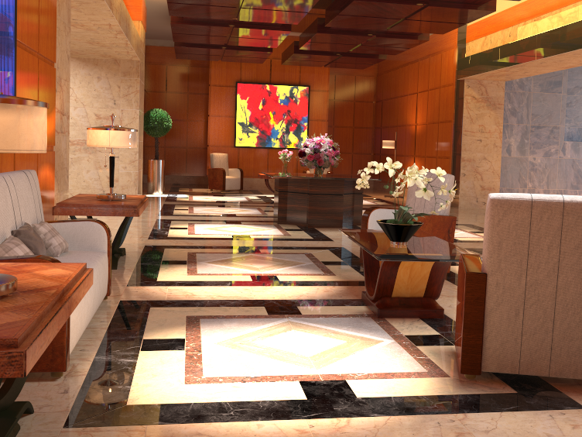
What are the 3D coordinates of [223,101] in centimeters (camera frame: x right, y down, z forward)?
(-179, -311, 1816)

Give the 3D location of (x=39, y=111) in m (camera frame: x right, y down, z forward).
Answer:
(-0.84, -0.35, 2.30)

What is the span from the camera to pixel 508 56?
12031mm

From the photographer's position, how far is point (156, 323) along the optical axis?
4443 millimetres

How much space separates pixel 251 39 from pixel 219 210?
144 inches

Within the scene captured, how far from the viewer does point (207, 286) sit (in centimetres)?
566

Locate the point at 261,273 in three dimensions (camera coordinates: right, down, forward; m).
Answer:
(-0.26, 0.50, 6.27)

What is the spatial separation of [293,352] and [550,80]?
1268 cm

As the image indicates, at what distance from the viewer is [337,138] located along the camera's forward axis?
2093cm

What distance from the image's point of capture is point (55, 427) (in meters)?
2.81

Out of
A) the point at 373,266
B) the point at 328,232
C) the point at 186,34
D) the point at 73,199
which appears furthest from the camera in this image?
the point at 186,34

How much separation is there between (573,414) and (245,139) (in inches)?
618

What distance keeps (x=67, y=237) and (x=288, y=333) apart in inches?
69.7

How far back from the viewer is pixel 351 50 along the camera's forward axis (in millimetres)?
14567

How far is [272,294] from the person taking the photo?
5423 millimetres

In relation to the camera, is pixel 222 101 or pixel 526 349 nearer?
pixel 526 349

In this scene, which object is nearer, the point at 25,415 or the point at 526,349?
the point at 25,415

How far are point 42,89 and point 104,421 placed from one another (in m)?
4.06

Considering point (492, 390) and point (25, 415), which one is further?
point (492, 390)

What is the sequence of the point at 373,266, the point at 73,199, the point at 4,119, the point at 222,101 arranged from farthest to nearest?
the point at 222,101, the point at 73,199, the point at 373,266, the point at 4,119

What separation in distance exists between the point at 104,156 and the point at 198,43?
3.50 m

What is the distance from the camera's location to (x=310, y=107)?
18529 millimetres

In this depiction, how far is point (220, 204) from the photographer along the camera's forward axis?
538 inches
